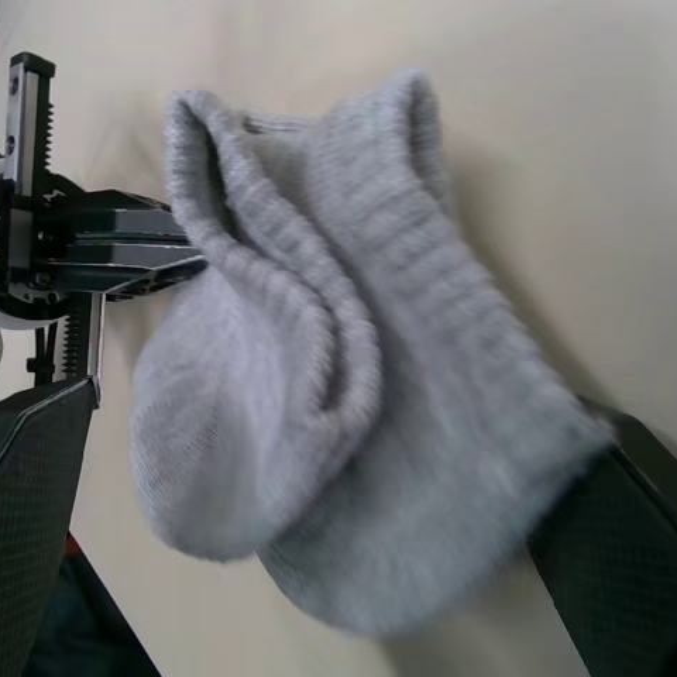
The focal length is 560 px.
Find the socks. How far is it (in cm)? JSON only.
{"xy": [306, 411], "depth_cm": 7.8}
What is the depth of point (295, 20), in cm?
15.2
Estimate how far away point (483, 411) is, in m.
0.072
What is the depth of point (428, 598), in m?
0.076
